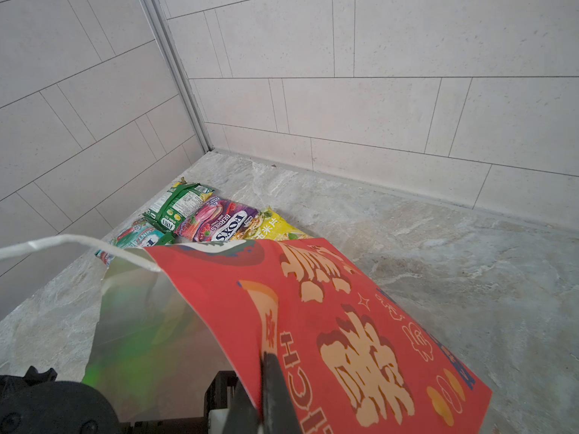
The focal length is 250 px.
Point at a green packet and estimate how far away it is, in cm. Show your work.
Pixel: (182, 200)
Edge pixels: (156, 224), (199, 184)
Size in the image = √((199 − 156)² + (224 − 184)²) = 59 px
Physical size ≈ 14.4 cm
Distance = focal length × physical size / size in the image = 250 × 14.4 / 59 = 61.0 cm
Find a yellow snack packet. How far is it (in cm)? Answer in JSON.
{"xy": [267, 227], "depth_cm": 49.1}
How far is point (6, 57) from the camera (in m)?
0.496
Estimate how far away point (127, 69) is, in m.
0.654
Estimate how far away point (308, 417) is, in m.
0.099
